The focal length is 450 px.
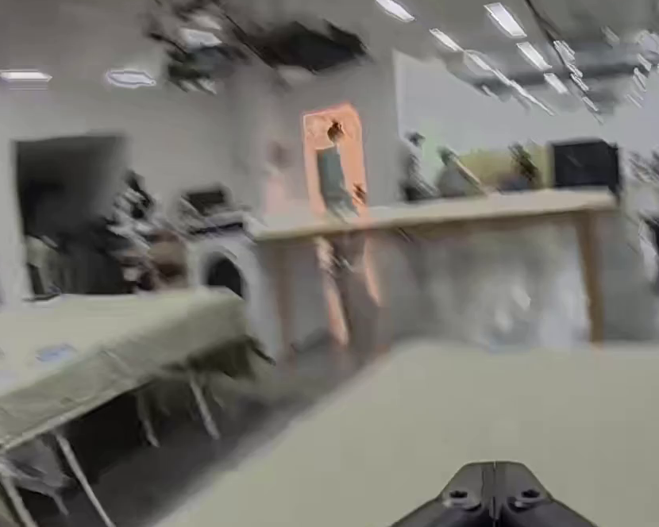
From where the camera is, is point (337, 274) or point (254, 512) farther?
point (337, 274)

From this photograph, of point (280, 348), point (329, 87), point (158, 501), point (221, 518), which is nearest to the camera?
point (221, 518)

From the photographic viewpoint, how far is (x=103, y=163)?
675.1 cm

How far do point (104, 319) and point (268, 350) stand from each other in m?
1.033

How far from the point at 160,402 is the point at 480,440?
195.5 cm

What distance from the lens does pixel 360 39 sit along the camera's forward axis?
7180 millimetres

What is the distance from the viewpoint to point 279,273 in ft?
8.108

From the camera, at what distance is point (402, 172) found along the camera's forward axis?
692.6 centimetres

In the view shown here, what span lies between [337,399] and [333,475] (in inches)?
11.18

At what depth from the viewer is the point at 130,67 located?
684.2 cm

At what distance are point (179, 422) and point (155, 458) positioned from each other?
298 millimetres

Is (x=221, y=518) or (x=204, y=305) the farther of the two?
(x=204, y=305)

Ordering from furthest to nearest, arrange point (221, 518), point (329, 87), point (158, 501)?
point (329, 87) > point (158, 501) > point (221, 518)

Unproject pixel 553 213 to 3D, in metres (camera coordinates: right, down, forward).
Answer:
(0.826, -0.193, 1.531)

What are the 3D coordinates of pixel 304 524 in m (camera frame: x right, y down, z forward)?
(-0.058, 0.355, 0.571)

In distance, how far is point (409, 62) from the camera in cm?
692.9

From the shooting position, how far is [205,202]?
24.289 ft

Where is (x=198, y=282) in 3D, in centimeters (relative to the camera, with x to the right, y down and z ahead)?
(-80.8, 10.8, 274.3)

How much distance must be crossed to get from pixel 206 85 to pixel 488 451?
820.0cm

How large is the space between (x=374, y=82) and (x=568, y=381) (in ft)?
22.778

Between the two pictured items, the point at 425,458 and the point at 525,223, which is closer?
the point at 425,458

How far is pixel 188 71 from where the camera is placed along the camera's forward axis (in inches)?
285.24

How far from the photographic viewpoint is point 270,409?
78.96 inches
